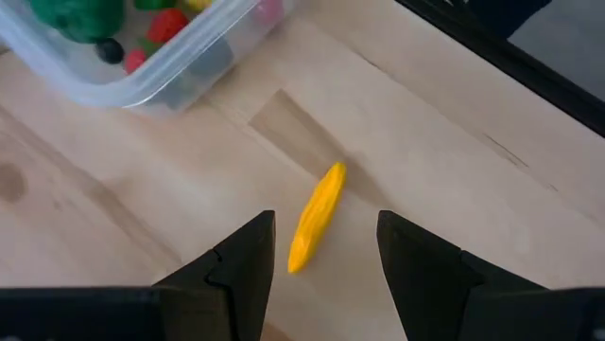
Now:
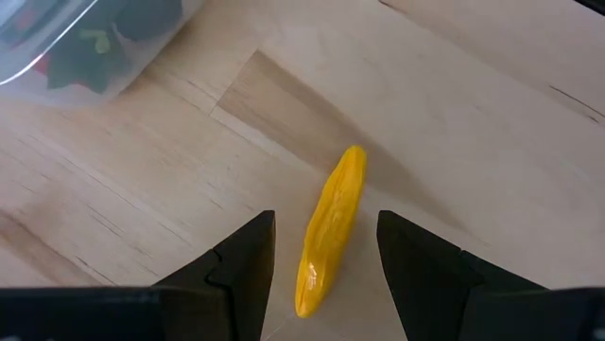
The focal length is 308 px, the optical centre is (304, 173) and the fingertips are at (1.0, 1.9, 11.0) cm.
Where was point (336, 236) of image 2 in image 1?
[319, 221]
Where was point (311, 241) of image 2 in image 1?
[303, 222]
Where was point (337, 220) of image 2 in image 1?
[320, 210]
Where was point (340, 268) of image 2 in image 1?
[322, 242]
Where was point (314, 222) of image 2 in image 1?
[306, 210]
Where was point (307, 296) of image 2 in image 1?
[297, 257]
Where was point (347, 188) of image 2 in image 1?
[330, 190]
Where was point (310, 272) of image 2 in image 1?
[299, 240]
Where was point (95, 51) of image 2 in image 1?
[180, 87]
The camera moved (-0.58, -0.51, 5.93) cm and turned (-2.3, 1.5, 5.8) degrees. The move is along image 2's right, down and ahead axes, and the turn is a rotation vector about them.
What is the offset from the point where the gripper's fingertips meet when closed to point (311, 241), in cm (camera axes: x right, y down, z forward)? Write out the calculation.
In image 1: (303, 222)
Lens distortion: small
Corrected for the turn = (303, 222) rotated by (2.3, -1.5, -5.8) degrees = (299, 210)
Shift in y = 210 - 241 = -31 px
Pixels from centre = 210 - 173 = 37 px
Depth = (focal length × move down - pixels from centre × move ahead) / shift = (308 × (-0.51) - 37 × 5.93) / (-31) = (-157.08 - 219.41) / (-31) = -376.49 / (-31) = 12.1 cm
Right of the camera = (x - centre x) × depth / focal length = (311 - 304) × 12.1 / 308 = 0.3 cm
Down from the camera = (y - centre y) × depth / focal length = (241 - 173) × 12.1 / 308 = 2.7 cm
From the fingertips = (right, down, depth) - fingertips = (0.3, 2.7, 12.1) - (1.0, 1.9, 11.0) = (-0.7, 0.8, 1.1) cm
Between the fingers? maybe
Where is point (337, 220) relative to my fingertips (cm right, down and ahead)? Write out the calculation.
In image 1: (320, 210)
Lens distortion: small
Corrected for the turn = (320, 210) rotated by (2.3, -1.5, -5.8) degrees = (315, 196)
Shift in y = 196 - 220 = -24 px
Pixels from centre = 196 - 173 = 23 px
Depth = (focal length × move down - pixels from centre × move ahead) / shift = (308 × (-0.51) - 23 × 5.93) / (-24) = (-157.08 - 136.39) / (-24) = -293.47 / (-24) = 12.2 cm
Right of the camera = (x - centre x) × depth / focal length = (337 - 304) × 12.2 / 308 = 1.3 cm
Down from the camera = (y - centre y) × depth / focal length = (220 - 173) × 12.2 / 308 = 1.9 cm
From the fingertips = (right, down, depth) - fingertips = (1.3, 1.9, 12.2) - (1.0, 1.9, 11.0) = (0.3, 0.0, 1.2) cm
Between the fingers? maybe
